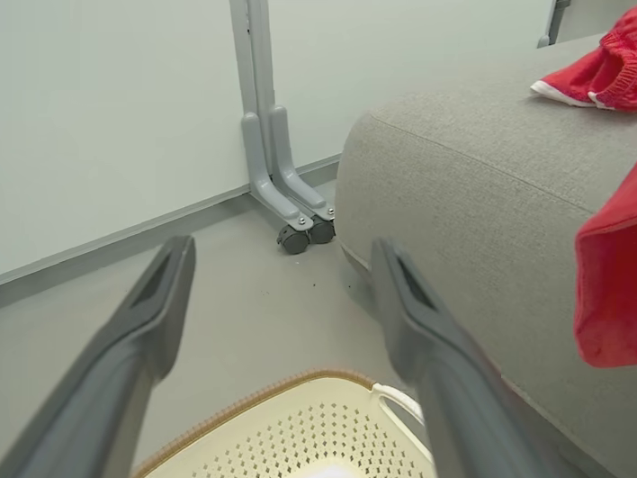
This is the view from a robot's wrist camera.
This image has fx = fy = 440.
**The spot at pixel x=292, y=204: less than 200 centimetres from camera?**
Yes

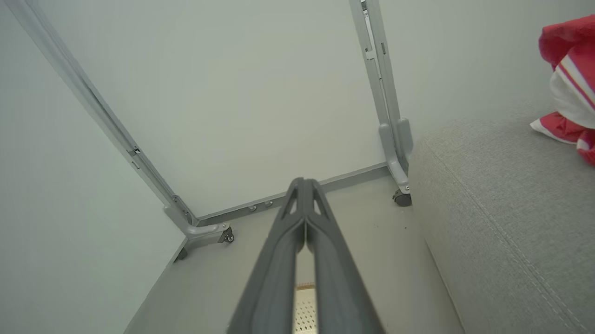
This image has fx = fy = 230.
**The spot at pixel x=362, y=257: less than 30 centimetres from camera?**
No

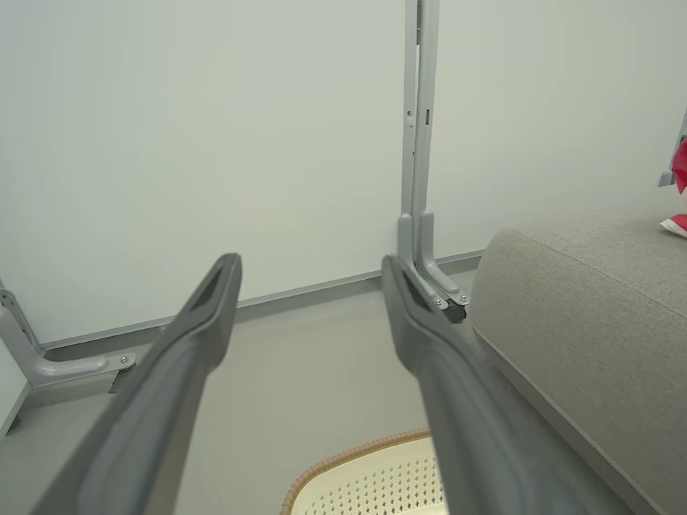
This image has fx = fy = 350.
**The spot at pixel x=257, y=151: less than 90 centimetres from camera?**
Yes

